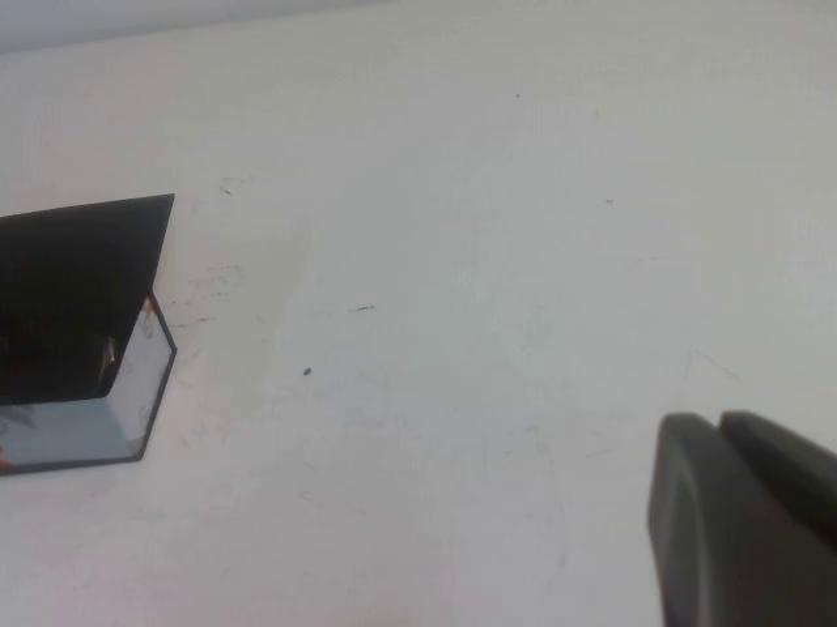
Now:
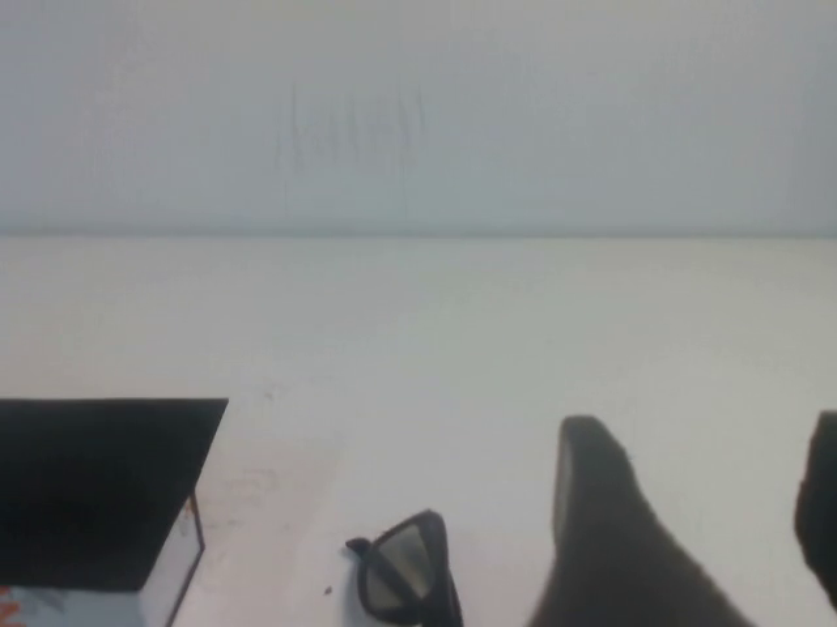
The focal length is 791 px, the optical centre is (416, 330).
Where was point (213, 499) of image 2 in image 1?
[180, 299]
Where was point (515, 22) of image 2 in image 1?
out of view
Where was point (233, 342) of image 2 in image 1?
[181, 140]
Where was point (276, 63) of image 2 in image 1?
out of view
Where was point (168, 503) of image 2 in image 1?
[124, 305]
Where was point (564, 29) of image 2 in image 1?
out of view
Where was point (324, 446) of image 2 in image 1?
[290, 234]
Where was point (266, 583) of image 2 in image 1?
[244, 373]
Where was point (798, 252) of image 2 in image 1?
out of view
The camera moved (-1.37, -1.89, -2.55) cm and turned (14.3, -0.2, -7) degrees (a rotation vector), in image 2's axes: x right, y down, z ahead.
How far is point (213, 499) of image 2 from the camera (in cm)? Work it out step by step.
Match in image 1: (180, 299)
Lens distortion: small
With the camera's turn undone = (180, 299) rotated by (-14.3, 0.2, 7) degrees = (172, 469)
Shift in x = 172 - 213 = -41 px
Pixels from centre = 172 - 416 = -244 px
Depth = (focal length · move right - pixels from centre · move ahead) / shift = (791 · (-1.37) - (-244) · (-2.55)) / (-41) = (-1083.67 - 622.2) / (-41) = -1705.87 / (-41) = 41.6 cm
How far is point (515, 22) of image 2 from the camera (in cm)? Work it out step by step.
Match in image 1: out of view, so can't triangulate
Estimated depth ≈ 65.4 cm
